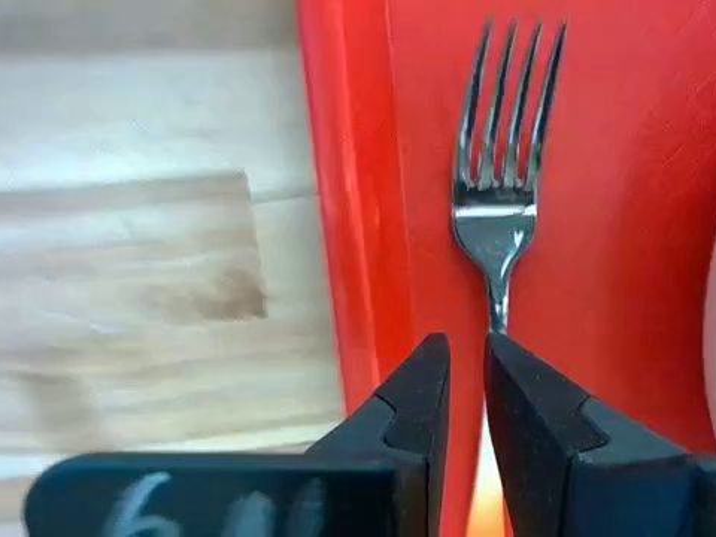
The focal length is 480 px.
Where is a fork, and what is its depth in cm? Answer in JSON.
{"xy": [494, 200], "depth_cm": 14.2}
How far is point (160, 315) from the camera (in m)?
0.147
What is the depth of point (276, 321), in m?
0.151
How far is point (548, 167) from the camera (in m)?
0.147
